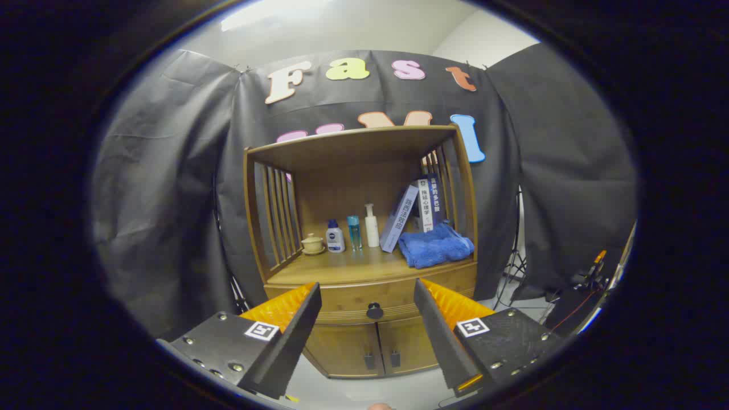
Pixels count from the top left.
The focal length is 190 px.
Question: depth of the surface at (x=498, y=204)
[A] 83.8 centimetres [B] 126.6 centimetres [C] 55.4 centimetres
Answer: A

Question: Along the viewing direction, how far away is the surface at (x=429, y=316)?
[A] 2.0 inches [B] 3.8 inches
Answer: B

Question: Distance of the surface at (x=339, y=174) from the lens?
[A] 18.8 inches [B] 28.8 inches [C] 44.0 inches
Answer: B

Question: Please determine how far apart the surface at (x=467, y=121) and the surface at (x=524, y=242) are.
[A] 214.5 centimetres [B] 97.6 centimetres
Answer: B

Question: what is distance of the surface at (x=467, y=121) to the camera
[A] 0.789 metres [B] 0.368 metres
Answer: A

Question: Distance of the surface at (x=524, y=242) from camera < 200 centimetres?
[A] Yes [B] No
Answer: A

